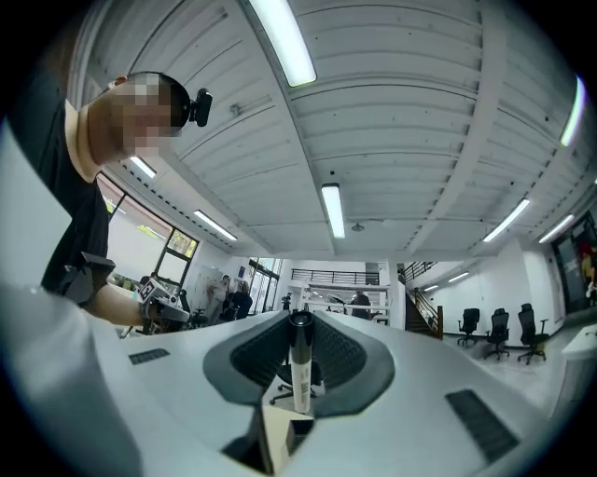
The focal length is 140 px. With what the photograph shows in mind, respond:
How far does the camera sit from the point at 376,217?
2.305 metres

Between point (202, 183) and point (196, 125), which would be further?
point (202, 183)

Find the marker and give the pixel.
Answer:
(299, 366)

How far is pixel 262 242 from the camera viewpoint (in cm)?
383.5

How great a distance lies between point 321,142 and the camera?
134.3cm

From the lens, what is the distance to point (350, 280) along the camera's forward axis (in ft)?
24.549

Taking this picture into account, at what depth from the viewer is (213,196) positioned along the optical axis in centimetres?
234.4

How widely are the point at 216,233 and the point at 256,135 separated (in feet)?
11.581

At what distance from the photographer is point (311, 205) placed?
91.63 inches

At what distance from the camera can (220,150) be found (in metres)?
1.531

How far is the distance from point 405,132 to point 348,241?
98.28 inches

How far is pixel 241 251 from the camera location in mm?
4759

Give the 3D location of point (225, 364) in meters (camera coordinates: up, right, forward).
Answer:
(-0.074, -0.045, 0.062)

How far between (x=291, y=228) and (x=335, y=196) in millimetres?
1683

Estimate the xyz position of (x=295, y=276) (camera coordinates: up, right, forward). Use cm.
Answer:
(-186.7, -25.1, 733.4)

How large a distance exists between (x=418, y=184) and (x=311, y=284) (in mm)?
2830

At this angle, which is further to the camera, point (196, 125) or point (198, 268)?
point (198, 268)
